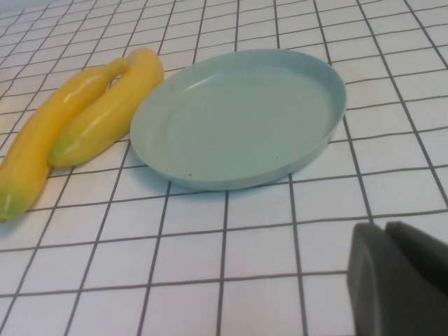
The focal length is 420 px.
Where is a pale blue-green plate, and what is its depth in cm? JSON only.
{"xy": [241, 118], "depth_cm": 37.9}
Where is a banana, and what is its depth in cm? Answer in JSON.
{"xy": [105, 122], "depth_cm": 37.7}
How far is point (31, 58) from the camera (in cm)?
56.9
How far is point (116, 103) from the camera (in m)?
0.386
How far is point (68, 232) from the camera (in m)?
0.322
